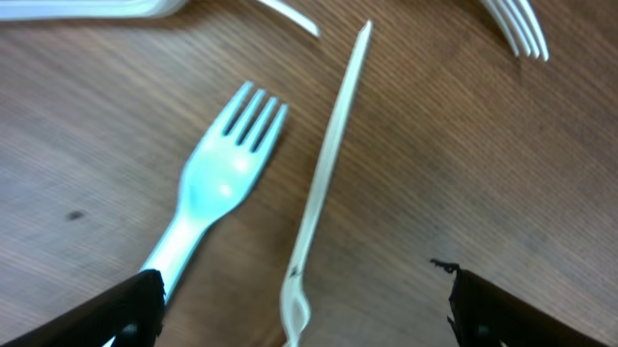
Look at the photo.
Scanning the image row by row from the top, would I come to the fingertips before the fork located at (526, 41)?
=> No.
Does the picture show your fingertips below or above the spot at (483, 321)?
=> Above.
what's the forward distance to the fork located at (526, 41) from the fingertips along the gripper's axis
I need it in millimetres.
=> 69 millimetres.
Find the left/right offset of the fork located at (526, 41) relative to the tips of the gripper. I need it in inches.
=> Right 3.6 inches.
